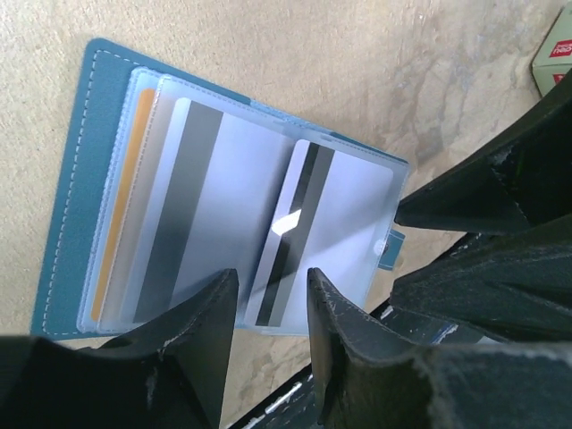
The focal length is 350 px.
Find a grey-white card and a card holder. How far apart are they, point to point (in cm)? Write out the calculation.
Grey-white card: pixel (201, 206), depth ≈ 13.3 cm
Card holder: pixel (69, 187), depth ≈ 11.4 cm
Offset across the image ≈ 4.0 cm
Depth offset = 13.3 − 11.4 = 1.9 cm
Total distance = √(offset across the image² + depth offset²) = √(4.0² + 1.9²) = 4.4 cm
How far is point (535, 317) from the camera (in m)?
0.118
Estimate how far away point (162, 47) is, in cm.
12.0
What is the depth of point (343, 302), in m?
0.103
